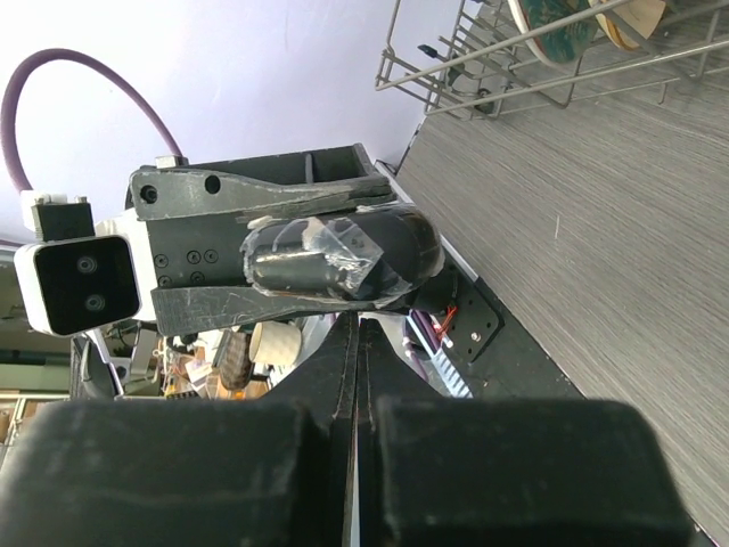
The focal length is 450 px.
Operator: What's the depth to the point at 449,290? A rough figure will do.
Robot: Approx. 53 cm.
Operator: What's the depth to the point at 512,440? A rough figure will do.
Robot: Approx. 3 cm.
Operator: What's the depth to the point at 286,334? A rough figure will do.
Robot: Approx. 90 cm.
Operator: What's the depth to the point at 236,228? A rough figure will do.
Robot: Approx. 20 cm.
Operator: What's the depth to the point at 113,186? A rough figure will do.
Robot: Approx. 66 cm.
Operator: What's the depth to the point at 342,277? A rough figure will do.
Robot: Approx. 12 cm.
